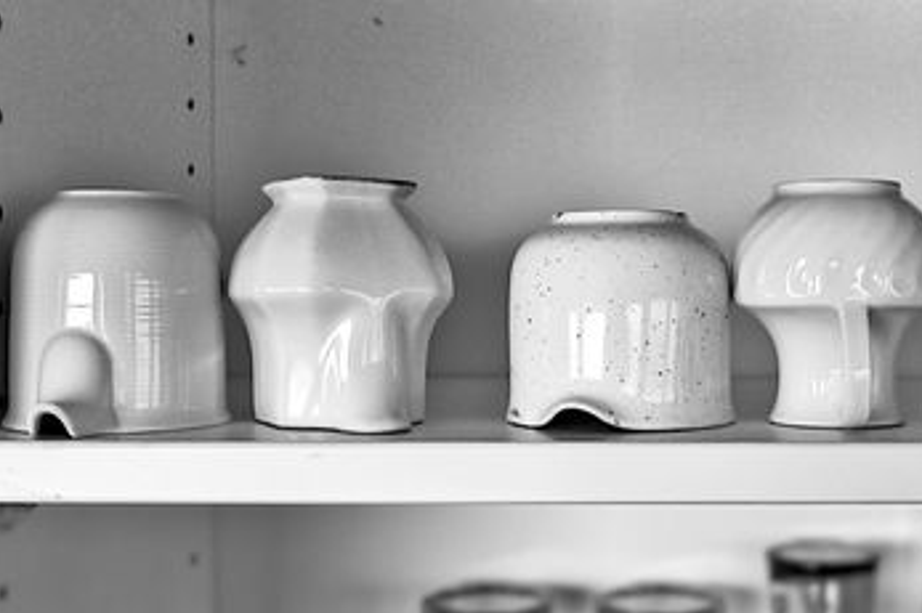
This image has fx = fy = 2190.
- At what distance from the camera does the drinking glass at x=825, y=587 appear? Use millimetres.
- 1139mm.
